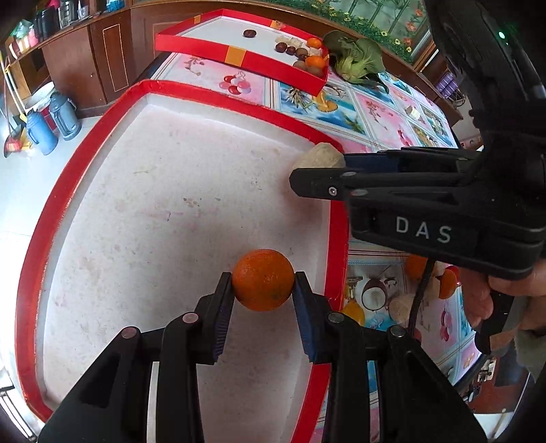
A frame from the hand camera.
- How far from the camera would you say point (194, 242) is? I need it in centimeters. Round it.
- 13 cm
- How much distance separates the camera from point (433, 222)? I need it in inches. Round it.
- 2 in
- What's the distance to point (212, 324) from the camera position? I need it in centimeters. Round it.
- 7 cm
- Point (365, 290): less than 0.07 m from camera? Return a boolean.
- False
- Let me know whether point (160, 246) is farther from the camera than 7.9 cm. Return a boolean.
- True
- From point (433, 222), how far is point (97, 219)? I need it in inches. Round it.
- 7 in
